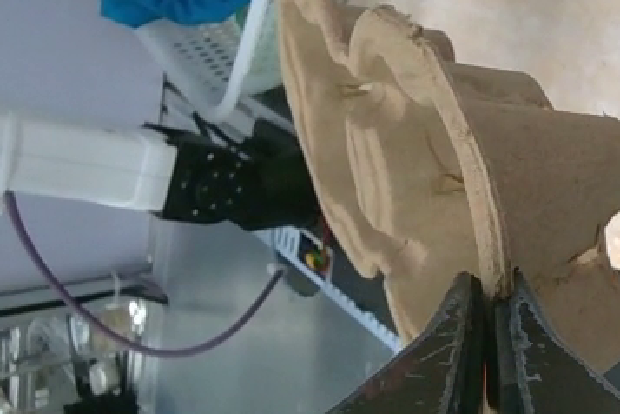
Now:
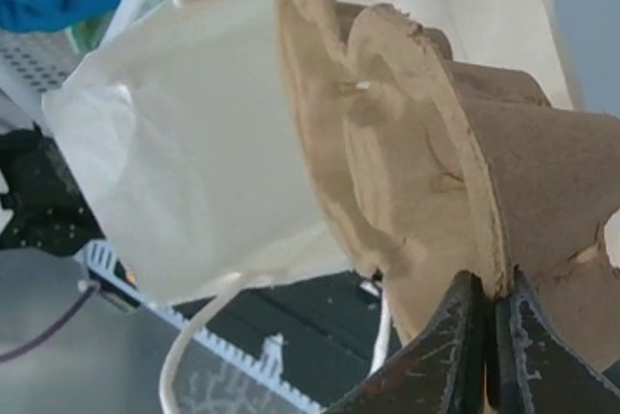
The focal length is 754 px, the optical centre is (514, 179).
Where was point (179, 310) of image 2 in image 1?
[343, 292]
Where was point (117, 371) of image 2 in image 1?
[307, 351]
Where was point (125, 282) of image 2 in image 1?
[307, 267]
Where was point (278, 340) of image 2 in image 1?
hidden
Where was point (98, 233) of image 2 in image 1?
[267, 223]
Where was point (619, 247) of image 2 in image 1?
out of view
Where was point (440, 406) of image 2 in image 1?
on the gripper
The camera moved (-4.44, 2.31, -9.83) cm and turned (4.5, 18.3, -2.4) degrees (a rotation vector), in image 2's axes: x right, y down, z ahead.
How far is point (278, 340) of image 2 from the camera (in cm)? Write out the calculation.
In image 1: hidden, so can't triangulate
Depth ~ 62.2 cm
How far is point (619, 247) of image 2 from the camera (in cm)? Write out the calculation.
In image 1: out of view, so can't triangulate
Depth ~ 51.4 cm
